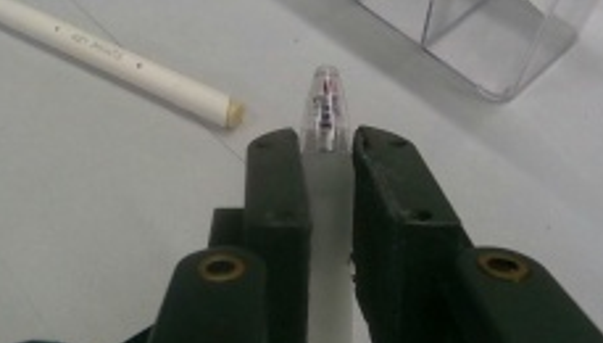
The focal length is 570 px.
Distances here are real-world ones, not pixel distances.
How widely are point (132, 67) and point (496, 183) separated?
0.153 metres

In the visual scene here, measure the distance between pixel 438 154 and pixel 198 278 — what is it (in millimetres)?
171

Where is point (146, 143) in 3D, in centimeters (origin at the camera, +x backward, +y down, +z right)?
(-23.2, -1.1, -6.4)

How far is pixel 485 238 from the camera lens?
208 millimetres

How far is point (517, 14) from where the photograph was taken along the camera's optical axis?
201mm

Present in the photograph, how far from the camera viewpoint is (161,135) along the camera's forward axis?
23.3 cm

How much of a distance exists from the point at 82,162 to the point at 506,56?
172 millimetres

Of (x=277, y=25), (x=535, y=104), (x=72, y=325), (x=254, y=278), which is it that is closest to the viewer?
(x=254, y=278)

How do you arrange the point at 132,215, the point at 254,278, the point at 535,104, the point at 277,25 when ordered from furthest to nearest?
the point at 277,25, the point at 535,104, the point at 132,215, the point at 254,278

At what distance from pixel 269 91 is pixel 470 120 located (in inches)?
3.28

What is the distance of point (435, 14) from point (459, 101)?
3.7 centimetres

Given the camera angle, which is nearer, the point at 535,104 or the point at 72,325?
the point at 72,325

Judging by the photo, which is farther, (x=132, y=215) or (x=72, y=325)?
(x=132, y=215)

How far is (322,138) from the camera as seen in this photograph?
0.307ft

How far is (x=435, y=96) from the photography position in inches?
9.44

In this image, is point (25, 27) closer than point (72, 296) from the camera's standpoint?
No

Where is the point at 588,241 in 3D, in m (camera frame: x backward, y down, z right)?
(-0.207, 0.024, 0.101)

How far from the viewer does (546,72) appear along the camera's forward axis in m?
0.245

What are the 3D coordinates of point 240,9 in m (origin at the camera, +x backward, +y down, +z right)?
(-0.269, -0.077, -0.029)

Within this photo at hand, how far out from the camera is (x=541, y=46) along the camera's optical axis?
214mm

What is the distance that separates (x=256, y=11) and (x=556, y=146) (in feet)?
0.469

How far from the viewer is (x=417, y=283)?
7.5 cm

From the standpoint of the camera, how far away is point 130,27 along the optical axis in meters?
0.265
